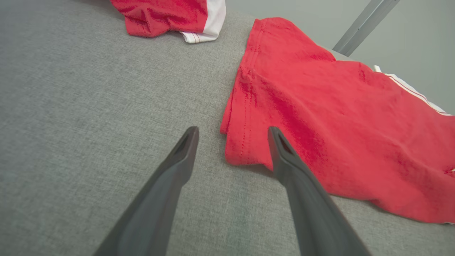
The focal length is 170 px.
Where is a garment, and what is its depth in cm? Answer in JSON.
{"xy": [193, 17], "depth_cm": 20.1}
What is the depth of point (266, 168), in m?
0.139
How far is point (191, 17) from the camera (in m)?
0.200
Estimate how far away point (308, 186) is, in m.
0.069
